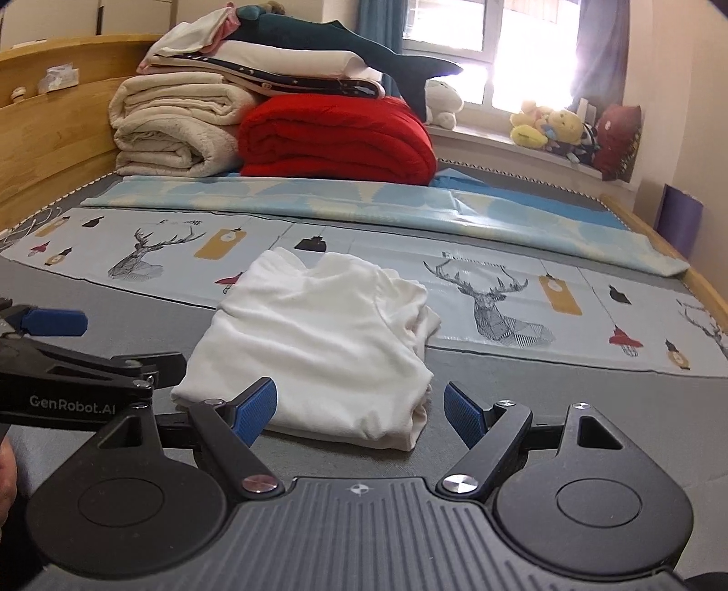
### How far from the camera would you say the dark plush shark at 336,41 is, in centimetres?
Approximately 85.3 centimetres.

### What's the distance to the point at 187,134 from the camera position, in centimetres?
Approximately 83.8 centimetres.

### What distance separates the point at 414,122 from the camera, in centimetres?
Approximately 87.6 centimetres.

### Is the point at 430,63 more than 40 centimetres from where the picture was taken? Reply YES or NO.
YES.

